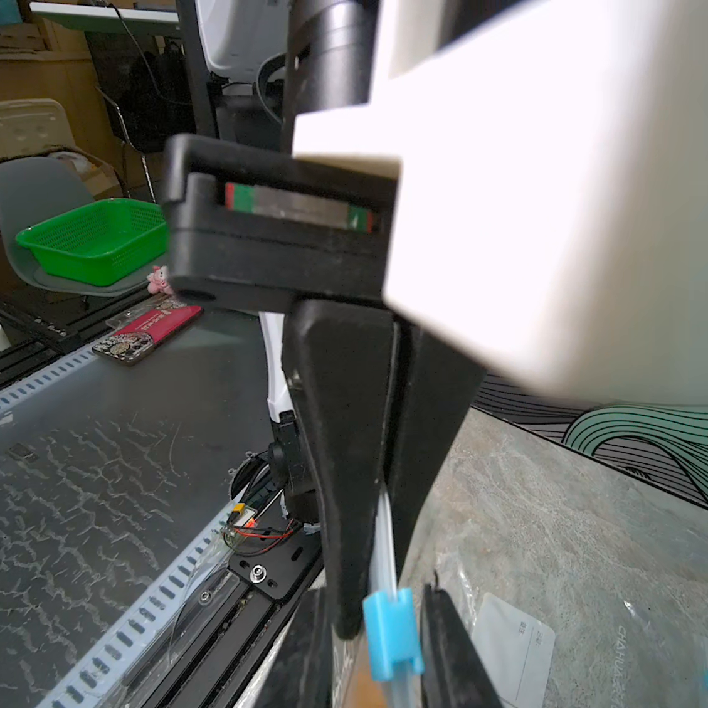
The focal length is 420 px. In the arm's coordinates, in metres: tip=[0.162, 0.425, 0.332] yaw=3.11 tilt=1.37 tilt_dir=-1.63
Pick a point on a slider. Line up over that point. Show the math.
Slider: at (392, 634)
Spot straight below the gripper: (382, 613)
Error right in the image: about 0.001 m
Error up in the image: about -0.005 m
Image right, in the arm's axes = (cos(yaw), sin(yaw)) = (cos(3.11), sin(3.11)) = (-1.000, 0.032)
Image up, in the arm's axes = (-sin(yaw), cos(yaw)) = (-0.032, -1.000)
Move = error right * image right + error up * image up = 0.001 * (-1.000, 0.032) + (-0.005) * (-0.032, -1.000) = (-0.001, 0.005) m
New position = tip + move = (0.162, 0.425) + (-0.001, 0.005) = (0.161, 0.430) m
Length of the move = sqrt((-0.001)^2 + 0.005^2) = 0.005 m
Lined up before moving (within 0.02 m)? 0.005 < 0.02, so yes
